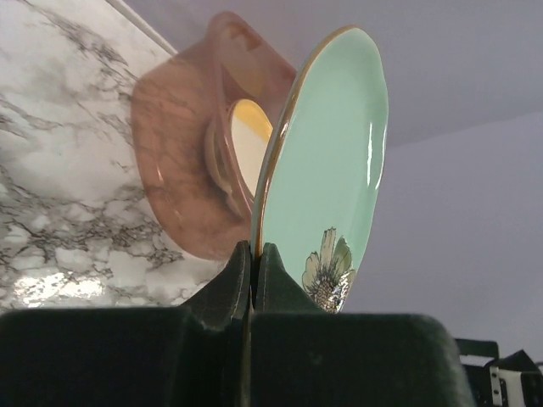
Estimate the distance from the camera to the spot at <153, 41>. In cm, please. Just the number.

50.9

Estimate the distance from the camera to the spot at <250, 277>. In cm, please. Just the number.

10.4

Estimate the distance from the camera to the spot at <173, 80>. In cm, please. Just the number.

52.0

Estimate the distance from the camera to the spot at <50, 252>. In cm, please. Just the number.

31.3

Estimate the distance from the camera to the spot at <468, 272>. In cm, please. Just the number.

83.6

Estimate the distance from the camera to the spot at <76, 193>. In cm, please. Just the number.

34.7

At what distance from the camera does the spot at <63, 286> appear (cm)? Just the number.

31.8

